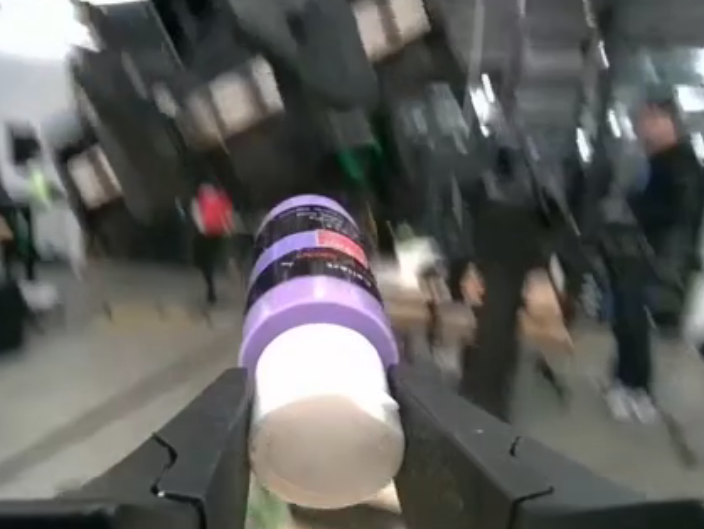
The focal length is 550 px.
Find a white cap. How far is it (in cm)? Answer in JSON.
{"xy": [327, 437], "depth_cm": 8.9}
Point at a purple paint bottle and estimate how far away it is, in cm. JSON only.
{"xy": [320, 344], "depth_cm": 9.7}
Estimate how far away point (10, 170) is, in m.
4.53
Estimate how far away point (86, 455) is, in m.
2.52
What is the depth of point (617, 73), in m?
3.34
